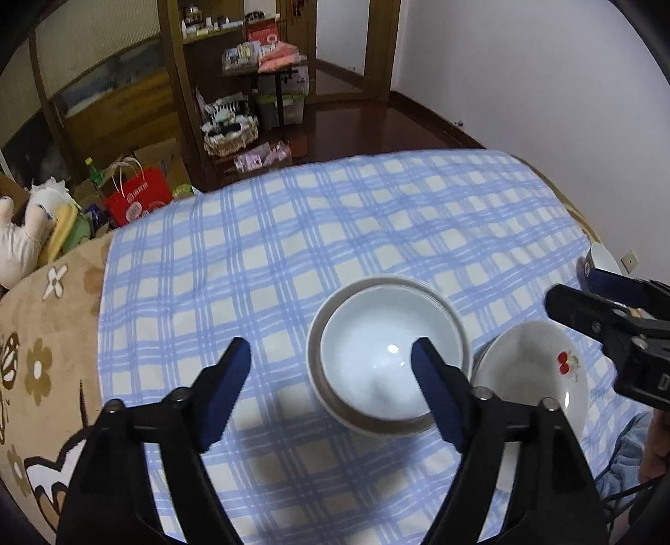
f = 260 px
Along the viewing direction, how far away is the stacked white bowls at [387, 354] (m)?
0.211 m.
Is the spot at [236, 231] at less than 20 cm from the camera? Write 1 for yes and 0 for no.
0
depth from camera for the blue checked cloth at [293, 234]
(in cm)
31.7 cm.
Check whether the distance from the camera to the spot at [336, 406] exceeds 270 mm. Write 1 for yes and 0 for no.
0
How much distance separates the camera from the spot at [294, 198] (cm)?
34.7 cm.
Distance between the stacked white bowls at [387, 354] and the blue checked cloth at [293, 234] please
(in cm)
18.5 cm.
